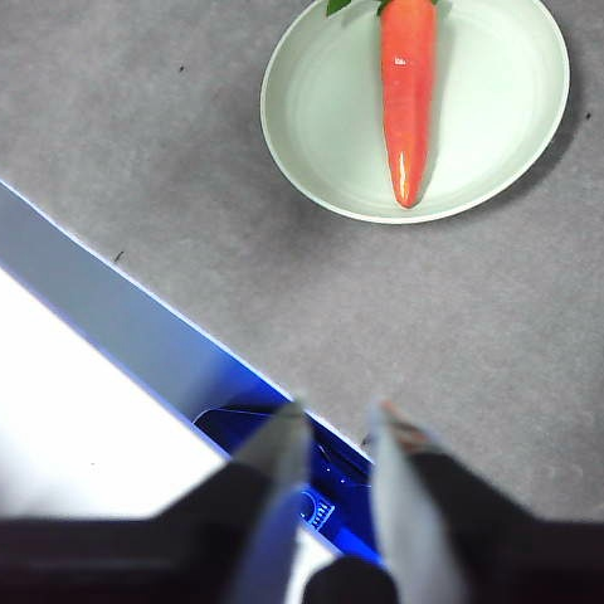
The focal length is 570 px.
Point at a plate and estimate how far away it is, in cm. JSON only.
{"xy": [495, 101], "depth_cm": 37.4}
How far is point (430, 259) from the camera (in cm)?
35.5
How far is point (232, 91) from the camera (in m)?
0.425
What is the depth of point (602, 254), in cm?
33.3
